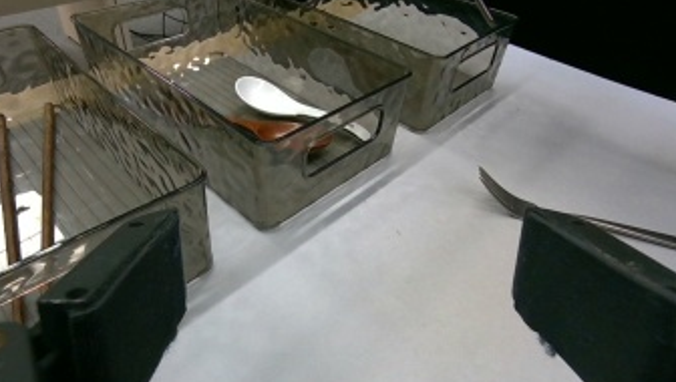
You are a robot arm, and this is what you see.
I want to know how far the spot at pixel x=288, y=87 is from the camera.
I'd say 0.451m.
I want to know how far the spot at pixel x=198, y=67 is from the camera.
I'd say 0.473m.
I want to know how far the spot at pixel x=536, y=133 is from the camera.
I'd say 0.437m.
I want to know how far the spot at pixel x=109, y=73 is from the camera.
I'd say 0.367m.
